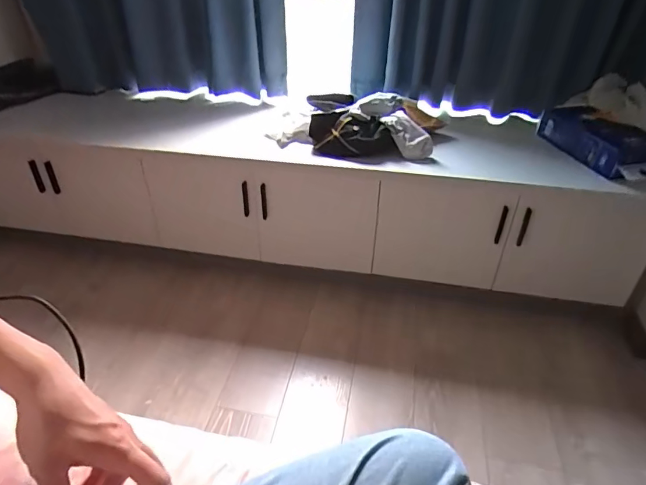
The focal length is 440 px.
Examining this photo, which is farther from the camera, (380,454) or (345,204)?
(345,204)

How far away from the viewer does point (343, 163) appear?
1.268 m

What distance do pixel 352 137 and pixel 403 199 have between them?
0.767 feet

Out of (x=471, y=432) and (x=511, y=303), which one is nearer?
(x=471, y=432)

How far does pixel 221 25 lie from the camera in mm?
1856

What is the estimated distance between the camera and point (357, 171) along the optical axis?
4.168 ft

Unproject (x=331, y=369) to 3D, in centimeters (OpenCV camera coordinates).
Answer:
(2.3, 36.9, 128.0)

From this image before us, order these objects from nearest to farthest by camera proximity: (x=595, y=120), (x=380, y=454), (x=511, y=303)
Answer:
(x=380, y=454), (x=595, y=120), (x=511, y=303)

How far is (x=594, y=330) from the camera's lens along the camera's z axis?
1.354 metres

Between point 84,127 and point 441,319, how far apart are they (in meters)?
1.502

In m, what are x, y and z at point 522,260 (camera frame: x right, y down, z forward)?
(0.605, 0.053, 1.360)

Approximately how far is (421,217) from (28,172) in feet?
4.643

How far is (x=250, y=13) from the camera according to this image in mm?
1781

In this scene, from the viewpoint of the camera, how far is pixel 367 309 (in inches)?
60.32

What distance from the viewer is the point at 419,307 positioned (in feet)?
4.915

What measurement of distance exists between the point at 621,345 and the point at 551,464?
20.14 inches

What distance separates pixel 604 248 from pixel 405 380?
67.6 cm

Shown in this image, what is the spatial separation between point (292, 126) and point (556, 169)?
2.512 ft

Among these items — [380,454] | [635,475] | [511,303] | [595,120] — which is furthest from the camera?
[511,303]

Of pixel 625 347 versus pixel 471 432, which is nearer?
pixel 471 432

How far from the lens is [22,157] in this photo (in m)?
1.579

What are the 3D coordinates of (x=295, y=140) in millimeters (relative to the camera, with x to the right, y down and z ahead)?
(-88, -319, 1377)

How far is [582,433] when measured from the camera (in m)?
1.149
